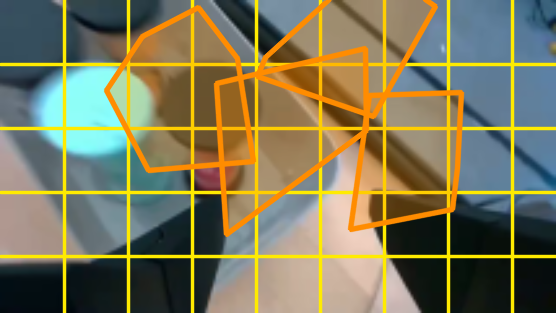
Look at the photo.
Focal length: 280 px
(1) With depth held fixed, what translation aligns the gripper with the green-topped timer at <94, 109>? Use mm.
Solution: 89mm to the left and 32mm up in the gripper's own frame.
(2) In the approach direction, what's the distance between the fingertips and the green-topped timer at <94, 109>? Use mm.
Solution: 24mm from the fingertips.
